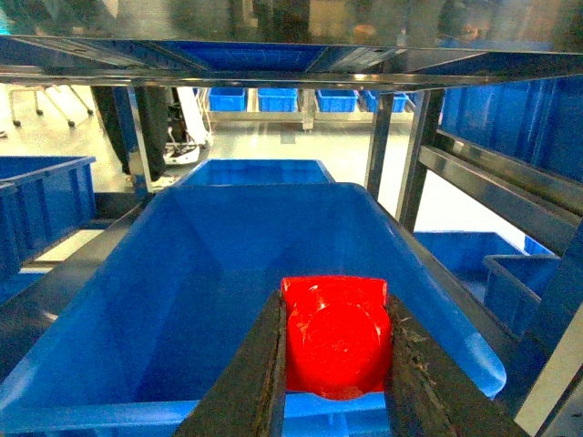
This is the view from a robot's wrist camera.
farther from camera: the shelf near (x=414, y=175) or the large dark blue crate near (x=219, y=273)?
the shelf
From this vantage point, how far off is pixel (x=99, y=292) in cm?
33.2 centimetres
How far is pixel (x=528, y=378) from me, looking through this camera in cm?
37.8 centimetres
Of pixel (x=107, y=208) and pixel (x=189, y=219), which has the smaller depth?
pixel (x=189, y=219)
